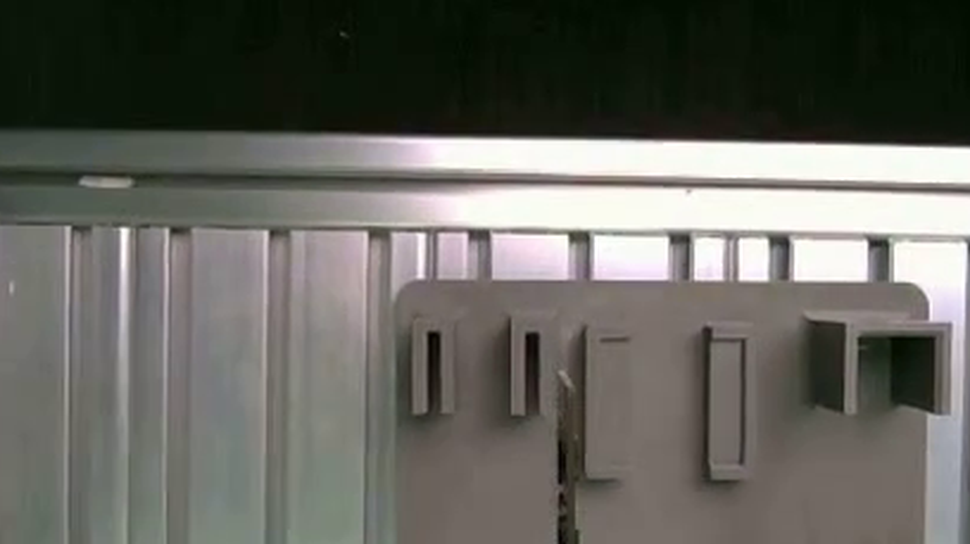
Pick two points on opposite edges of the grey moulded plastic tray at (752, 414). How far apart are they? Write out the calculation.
Real span ≈ 20.4 cm
Edge pixels: (398, 540), (921, 540)
Apparent span = 921 - 398 = 523 px
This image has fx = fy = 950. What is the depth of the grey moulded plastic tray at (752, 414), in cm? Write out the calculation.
Distance = focal length * real span / apparent span = 950 * 20.4 / 523 = 37.1 cm
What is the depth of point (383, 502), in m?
0.371
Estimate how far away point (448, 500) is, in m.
0.366
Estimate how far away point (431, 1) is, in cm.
111.6
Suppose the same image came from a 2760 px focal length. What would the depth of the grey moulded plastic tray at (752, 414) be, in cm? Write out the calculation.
Distance = focal length * real span / apparent span = 2760 * 20.4 / 523 = 107.7 cm
